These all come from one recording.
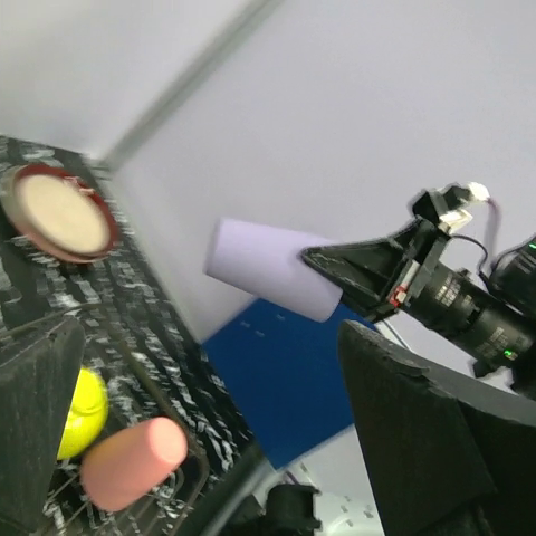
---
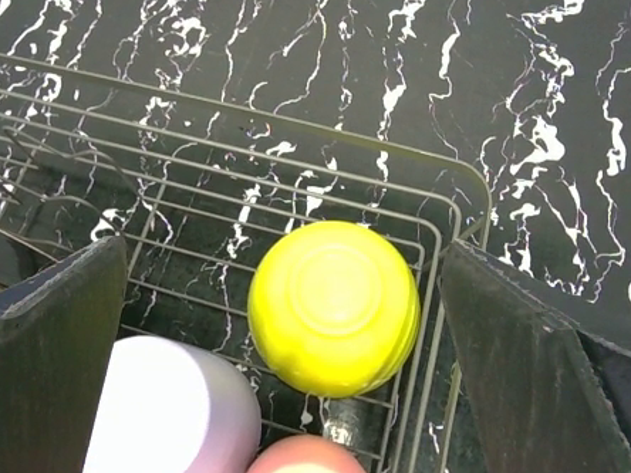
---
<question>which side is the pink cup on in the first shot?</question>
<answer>left</answer>
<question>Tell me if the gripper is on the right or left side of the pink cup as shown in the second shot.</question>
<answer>right</answer>
